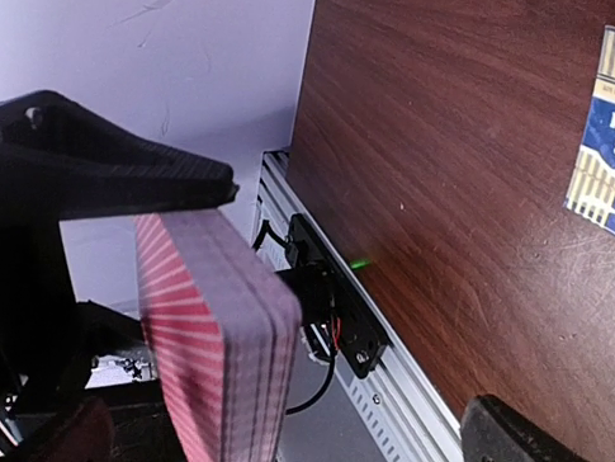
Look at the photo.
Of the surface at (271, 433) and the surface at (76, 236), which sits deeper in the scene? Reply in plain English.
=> My answer is the surface at (76, 236).
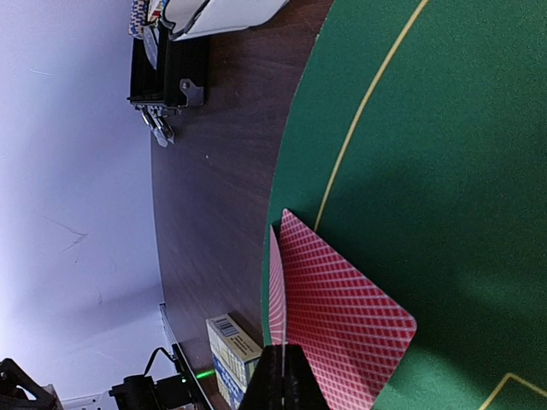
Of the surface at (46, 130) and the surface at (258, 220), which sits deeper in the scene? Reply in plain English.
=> My answer is the surface at (46, 130).
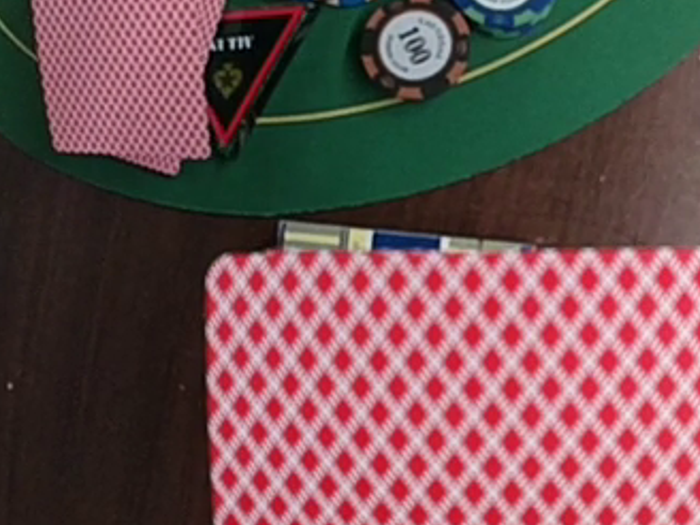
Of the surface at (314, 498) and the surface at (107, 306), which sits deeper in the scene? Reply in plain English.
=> My answer is the surface at (107, 306).
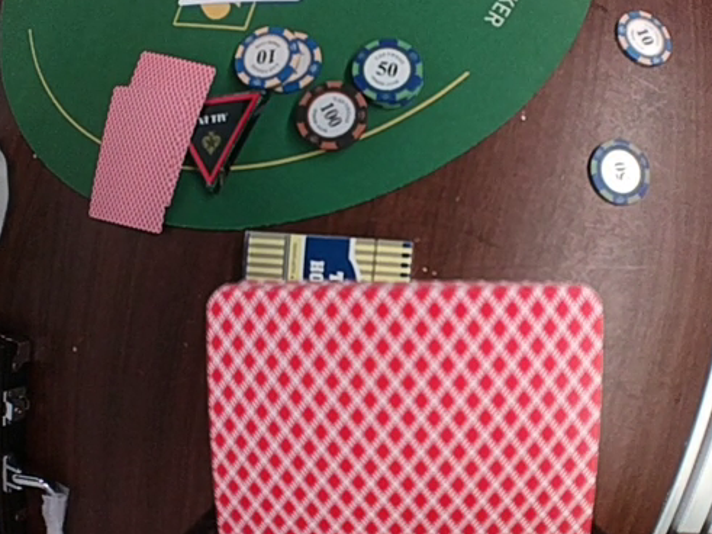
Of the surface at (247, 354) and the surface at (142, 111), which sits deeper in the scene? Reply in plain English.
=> My answer is the surface at (142, 111).
